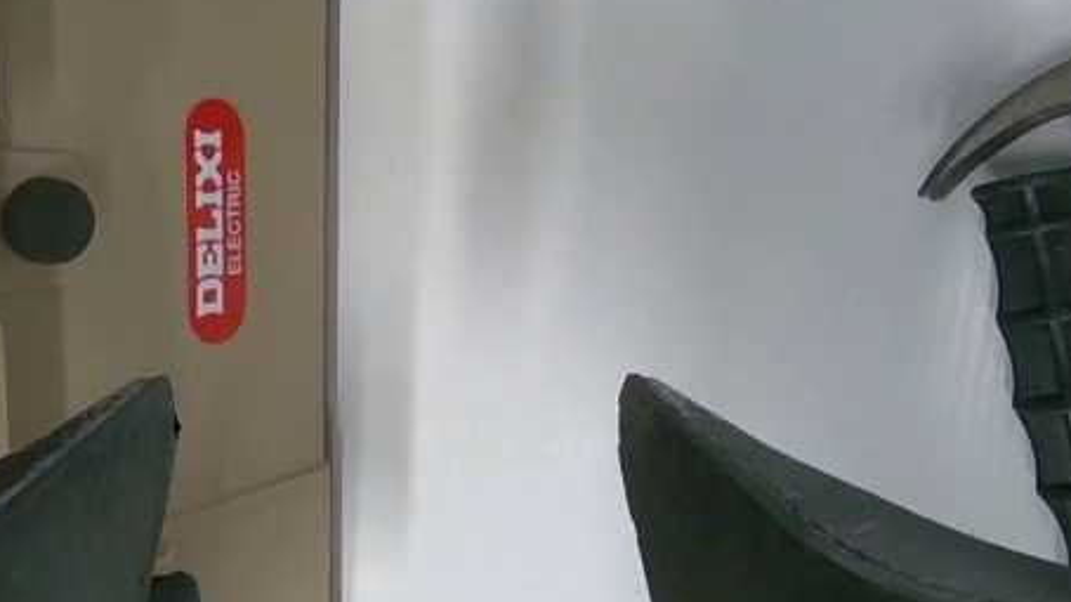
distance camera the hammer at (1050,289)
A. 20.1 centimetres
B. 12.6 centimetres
A
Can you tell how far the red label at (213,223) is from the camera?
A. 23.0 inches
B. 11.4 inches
B
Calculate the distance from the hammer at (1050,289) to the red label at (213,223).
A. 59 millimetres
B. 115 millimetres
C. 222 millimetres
C
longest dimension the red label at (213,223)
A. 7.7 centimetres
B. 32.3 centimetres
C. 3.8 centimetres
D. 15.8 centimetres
A
